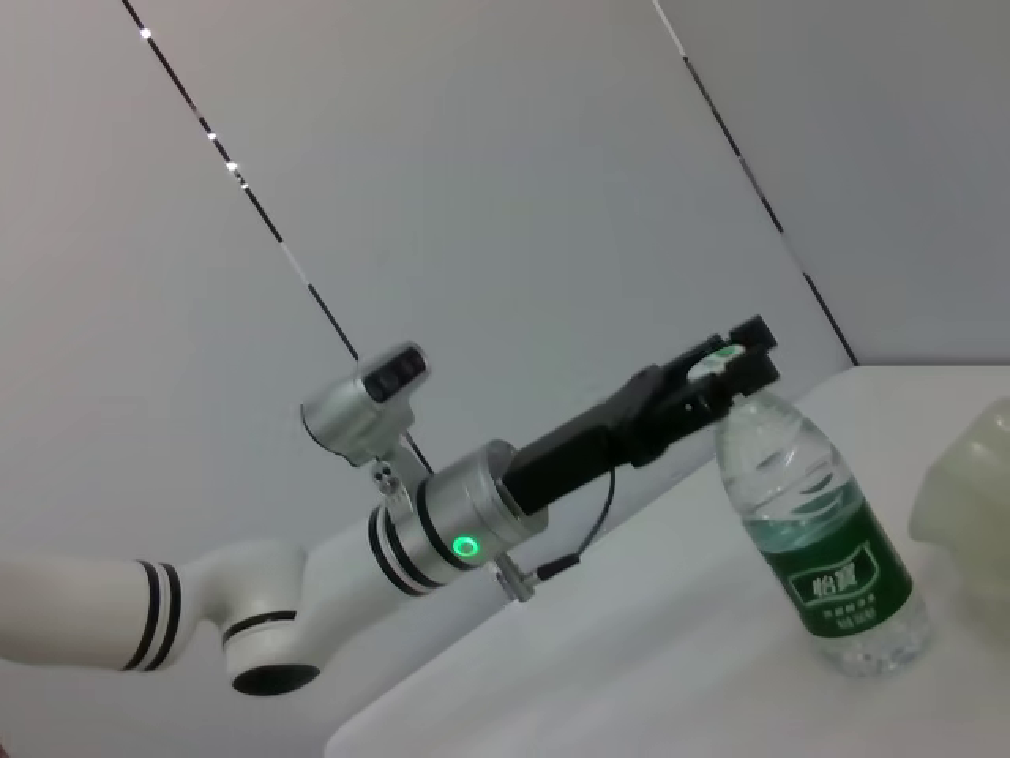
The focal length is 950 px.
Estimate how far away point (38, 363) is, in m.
0.77
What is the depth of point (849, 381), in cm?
89.0
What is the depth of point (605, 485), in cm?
89.0
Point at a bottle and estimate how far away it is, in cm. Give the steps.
Pixel: (813, 537)
Edge pixels: (740, 401), (896, 668)
Span in the image = sqrt((896 - 740)^2 + (668 - 401)^2) = 309 px
Actual span: about 15.4 cm
Distance from the camera = focal length * actual span / span in the image = 950 * 15.4 / 309 = 47.3 cm
